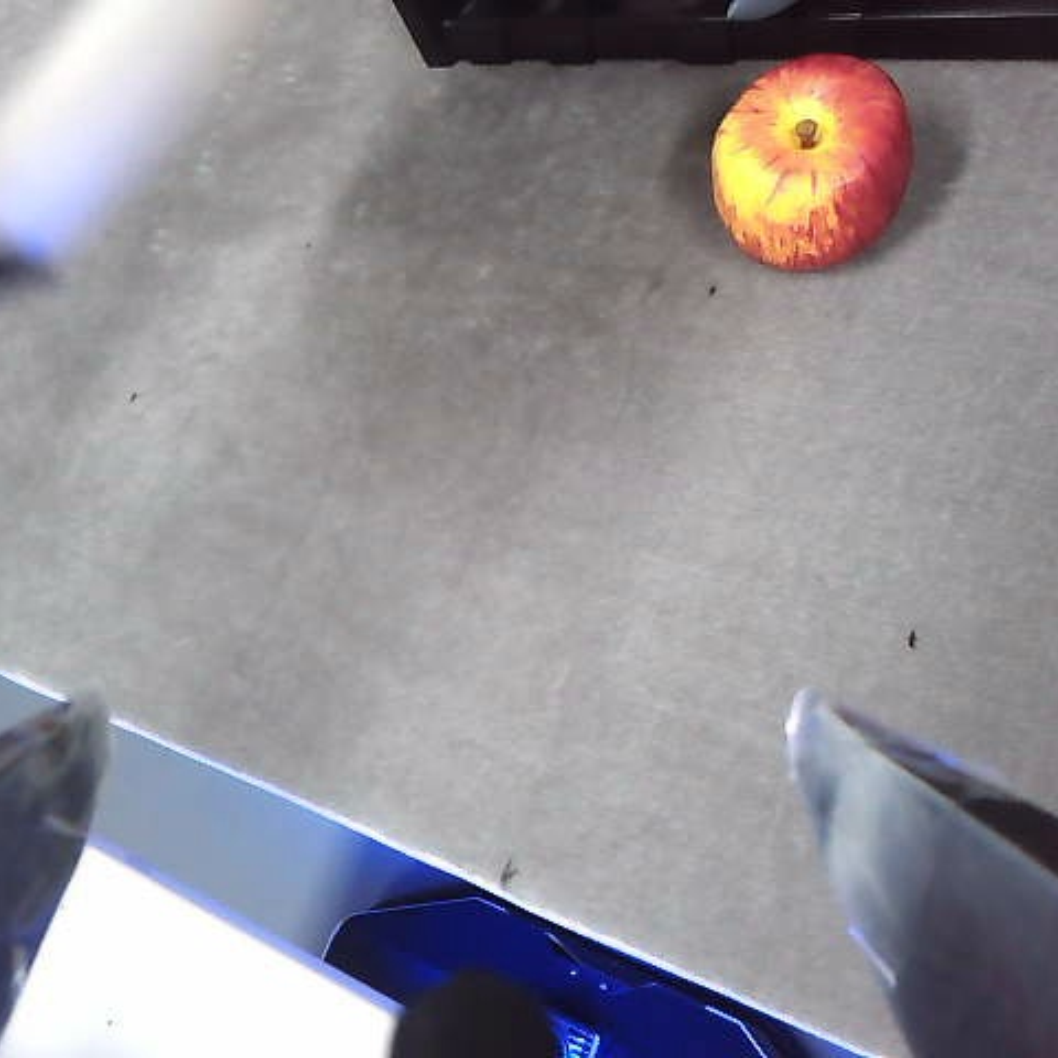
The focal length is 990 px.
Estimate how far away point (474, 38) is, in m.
0.502
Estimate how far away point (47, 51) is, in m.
0.680
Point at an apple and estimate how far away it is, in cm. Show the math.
Pixel: (812, 159)
Edge pixels: (710, 163), (911, 163)
Apparent size = 911 - 710 = 201 px
Real size ≈ 6.9 cm
Distance = focal length × real size / apparent size = 990 × 6.9 / 201 = 34.0 cm
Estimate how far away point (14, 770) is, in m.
0.105
